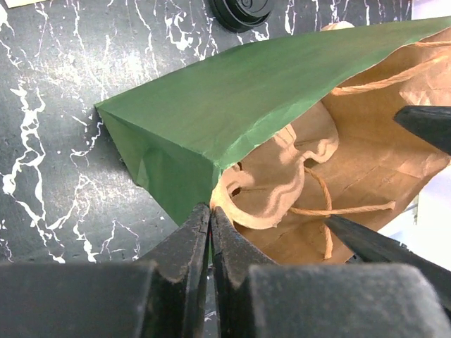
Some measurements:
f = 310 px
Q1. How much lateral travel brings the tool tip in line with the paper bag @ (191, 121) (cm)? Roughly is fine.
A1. Measured sideways from the fingers, the position of the paper bag @ (191, 121) is 1 cm to the left.

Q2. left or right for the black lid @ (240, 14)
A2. With respect to the fingers, the black lid @ (240, 14) is located on the right.

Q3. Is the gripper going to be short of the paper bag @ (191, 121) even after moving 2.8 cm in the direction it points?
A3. yes

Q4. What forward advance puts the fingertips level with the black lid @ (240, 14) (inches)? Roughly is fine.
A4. In the gripper's forward direction, the gap from the tips to the black lid @ (240, 14) measures 12 in.

